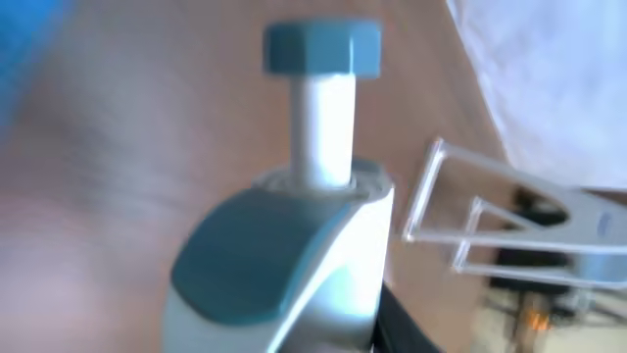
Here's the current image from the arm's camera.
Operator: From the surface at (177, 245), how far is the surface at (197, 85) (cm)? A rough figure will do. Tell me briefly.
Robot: The surface at (177, 245) and the surface at (197, 85) are 12 cm apart.
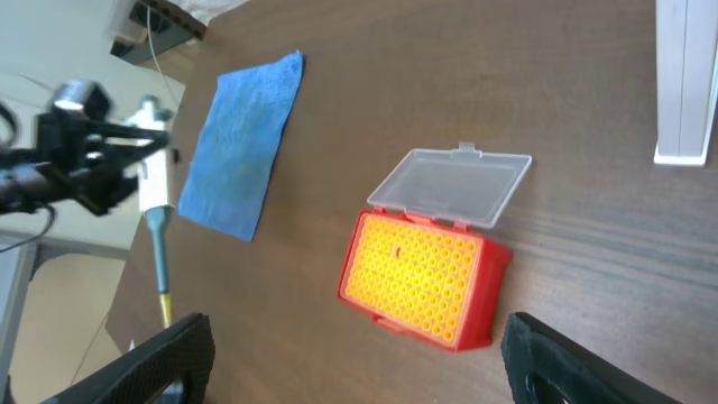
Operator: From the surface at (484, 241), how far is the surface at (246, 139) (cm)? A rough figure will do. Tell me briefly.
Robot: The surface at (484, 241) and the surface at (246, 139) are 49 cm apart.
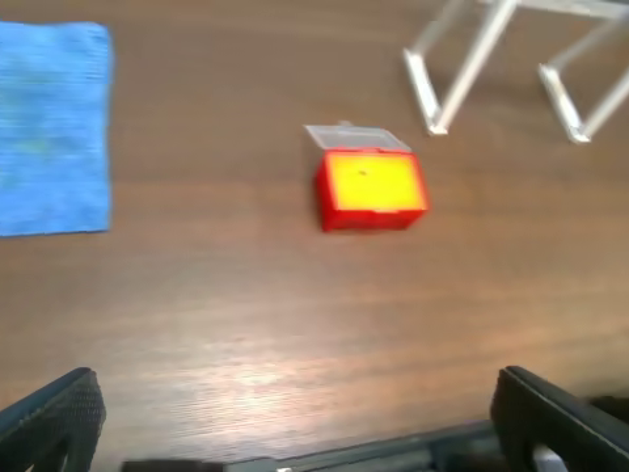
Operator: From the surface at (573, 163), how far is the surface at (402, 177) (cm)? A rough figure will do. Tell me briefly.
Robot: The surface at (573, 163) and the surface at (402, 177) are 39 cm apart.
